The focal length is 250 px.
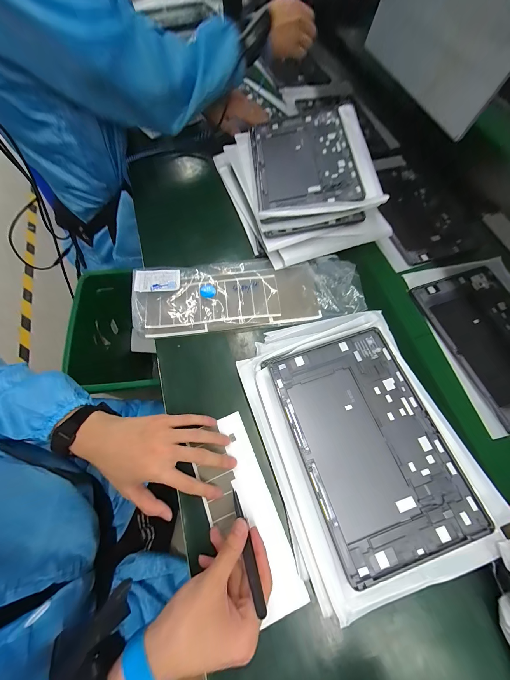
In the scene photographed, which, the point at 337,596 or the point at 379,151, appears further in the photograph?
the point at 379,151

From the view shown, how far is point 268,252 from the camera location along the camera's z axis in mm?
428

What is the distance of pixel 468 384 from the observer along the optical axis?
383 millimetres

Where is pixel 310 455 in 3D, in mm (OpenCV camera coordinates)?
(68, 141, 308)

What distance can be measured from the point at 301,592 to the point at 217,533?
116 mm

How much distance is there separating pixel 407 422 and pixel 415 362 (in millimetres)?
119

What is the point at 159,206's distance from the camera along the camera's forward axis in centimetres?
61.0

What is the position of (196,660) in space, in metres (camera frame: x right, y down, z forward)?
(-0.049, 0.268, 0.211)

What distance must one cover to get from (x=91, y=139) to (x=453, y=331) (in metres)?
0.76

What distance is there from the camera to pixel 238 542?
0.26m

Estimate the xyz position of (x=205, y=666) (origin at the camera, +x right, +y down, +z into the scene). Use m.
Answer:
(-0.041, 0.271, 0.210)

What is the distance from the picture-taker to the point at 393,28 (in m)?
0.61

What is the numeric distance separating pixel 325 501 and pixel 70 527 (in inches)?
11.32

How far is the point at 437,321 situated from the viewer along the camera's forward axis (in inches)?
16.70

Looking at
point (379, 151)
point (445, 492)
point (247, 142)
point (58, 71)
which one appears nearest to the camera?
point (445, 492)

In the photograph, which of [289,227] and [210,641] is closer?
[210,641]

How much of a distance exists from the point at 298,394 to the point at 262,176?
15.55 inches

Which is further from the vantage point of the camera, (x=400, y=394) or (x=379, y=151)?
(x=379, y=151)

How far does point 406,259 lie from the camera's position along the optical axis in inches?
18.27

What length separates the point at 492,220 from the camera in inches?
20.68

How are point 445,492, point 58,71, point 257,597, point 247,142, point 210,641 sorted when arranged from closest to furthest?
point 210,641 → point 257,597 → point 445,492 → point 58,71 → point 247,142

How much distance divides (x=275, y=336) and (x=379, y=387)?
15.9 cm

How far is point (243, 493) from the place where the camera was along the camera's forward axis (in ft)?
1.06
